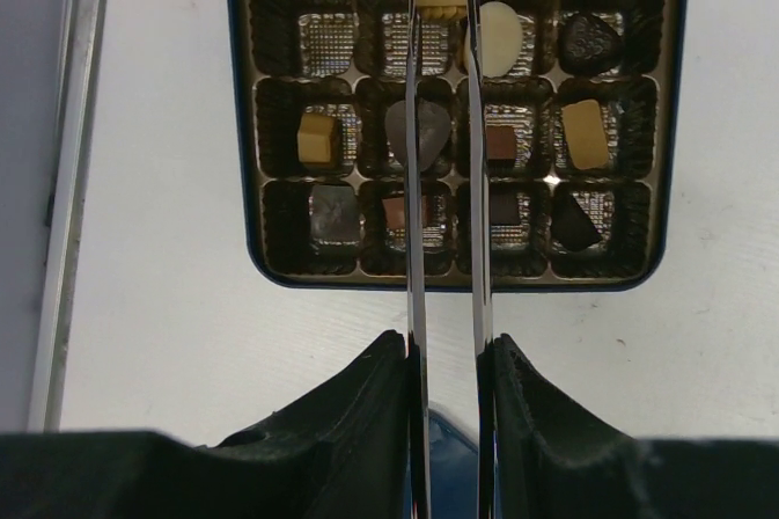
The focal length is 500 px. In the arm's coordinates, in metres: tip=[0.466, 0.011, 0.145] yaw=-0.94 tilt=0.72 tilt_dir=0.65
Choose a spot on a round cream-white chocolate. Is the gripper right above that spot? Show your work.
Round cream-white chocolate: pixel (507, 29)
Where the gripper would land: (463, 276)
Gap right in the picture: about 0.020 m
Gap up in the picture: about 0.115 m
Picture right, in the arm's axes = (cos(yaw), sin(yaw)) = (cos(-0.94), sin(-0.94)) = (0.590, -0.808)
Picture up, in the arm's axes = (-sin(yaw), cos(yaw)) = (0.808, 0.590)
Move = gap right * picture right + gap up * picture up = 0.020 * (0.590, -0.808) + 0.115 * (0.808, 0.590) = (0.105, 0.052) m
Target = tip + move = (0.466, 0.011) + (0.105, 0.052) = (0.571, 0.063) m
Distance to move = sqrt(0.105^2 + 0.052^2) = 0.117 m
Lined up (within 0.02 m)? 0.117 >= 0.02, so no
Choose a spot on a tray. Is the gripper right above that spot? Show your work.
Tray: pixel (320, 49)
Where the gripper would land: (463, 276)
Gap right in the picture: about -0.064 m
Gap up in the picture: about 0.107 m
Picture right, in the arm's axes = (cos(yaw), sin(yaw)) = (cos(-0.94), sin(-0.94)) = (0.590, -0.808)
Picture up, in the arm's axes = (-sin(yaw), cos(yaw)) = (0.808, 0.590)
Move = gap right * picture right + gap up * picture up = -0.064 * (0.590, -0.808) + 0.107 * (0.808, 0.590) = (0.049, 0.115) m
Target = tip + move = (0.466, 0.011) + (0.049, 0.115) = (0.515, 0.126) m
Distance to move = sqrt(0.049^2 + 0.115^2) = 0.125 m
Lined up (within 0.02 m)? 0.125 >= 0.02, so no
